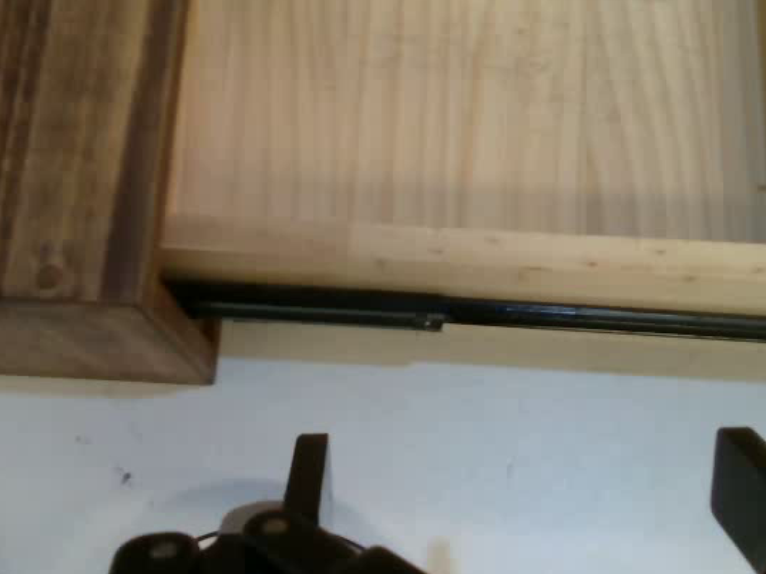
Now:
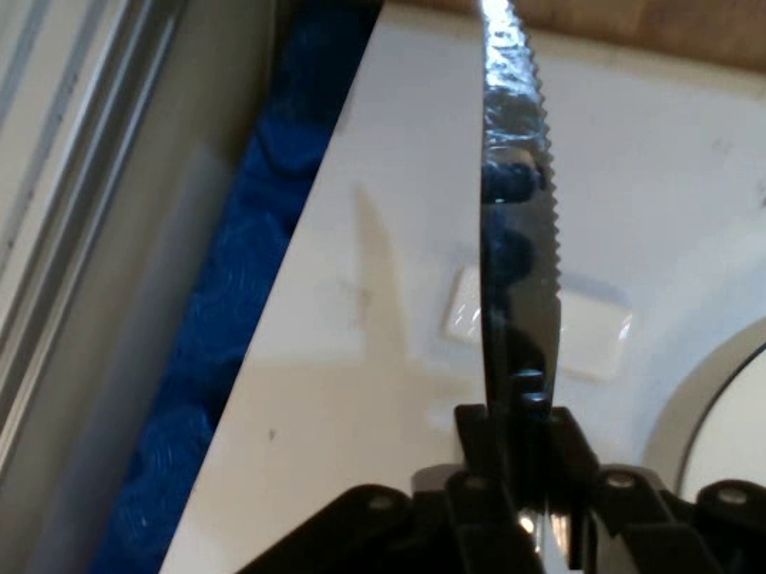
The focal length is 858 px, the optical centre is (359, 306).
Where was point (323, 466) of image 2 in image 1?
out of view
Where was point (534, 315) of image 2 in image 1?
out of view
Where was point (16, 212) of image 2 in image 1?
out of view
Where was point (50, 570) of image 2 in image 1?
out of view
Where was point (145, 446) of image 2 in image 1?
out of view
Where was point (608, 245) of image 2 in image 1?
out of view
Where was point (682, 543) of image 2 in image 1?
on the gripper
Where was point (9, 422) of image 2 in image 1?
out of view
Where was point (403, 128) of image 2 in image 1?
out of view
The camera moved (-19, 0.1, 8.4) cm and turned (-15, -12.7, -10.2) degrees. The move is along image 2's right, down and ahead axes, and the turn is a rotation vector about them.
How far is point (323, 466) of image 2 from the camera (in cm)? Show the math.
In image 1: out of view, so can't triangulate
Depth by eye: about 39.4 cm
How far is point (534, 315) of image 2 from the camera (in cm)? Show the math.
In image 1: out of view, so can't triangulate
Depth by eye: about 17.2 cm
